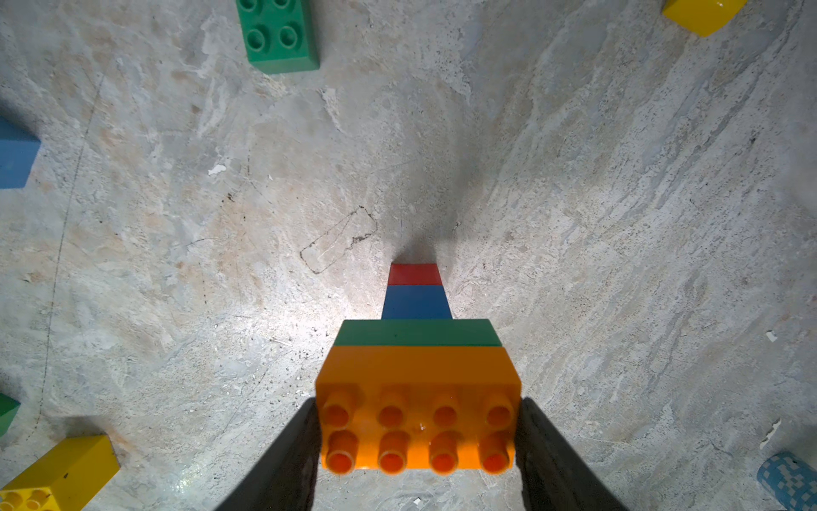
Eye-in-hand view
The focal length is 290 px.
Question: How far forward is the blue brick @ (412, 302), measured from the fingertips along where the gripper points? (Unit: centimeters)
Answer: 6 centimeters

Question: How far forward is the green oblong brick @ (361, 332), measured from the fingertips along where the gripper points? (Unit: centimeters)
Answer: 2 centimeters

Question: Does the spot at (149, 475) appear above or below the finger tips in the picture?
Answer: below

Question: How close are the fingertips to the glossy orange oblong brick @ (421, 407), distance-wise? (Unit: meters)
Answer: 0.01 meters

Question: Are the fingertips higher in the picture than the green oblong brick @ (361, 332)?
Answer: no

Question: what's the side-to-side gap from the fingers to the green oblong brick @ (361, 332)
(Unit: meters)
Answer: left by 0.02 meters

